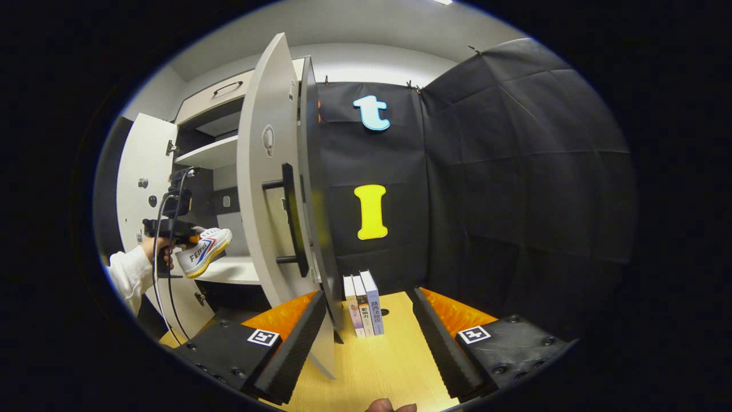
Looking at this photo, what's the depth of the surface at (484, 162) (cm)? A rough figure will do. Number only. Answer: 68
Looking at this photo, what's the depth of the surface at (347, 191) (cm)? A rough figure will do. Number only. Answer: 97
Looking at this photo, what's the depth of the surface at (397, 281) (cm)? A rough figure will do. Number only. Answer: 108
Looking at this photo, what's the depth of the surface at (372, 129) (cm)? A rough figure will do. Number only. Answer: 97
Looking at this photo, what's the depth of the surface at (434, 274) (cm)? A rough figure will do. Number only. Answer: 108
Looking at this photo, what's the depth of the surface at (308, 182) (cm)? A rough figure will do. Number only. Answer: 40
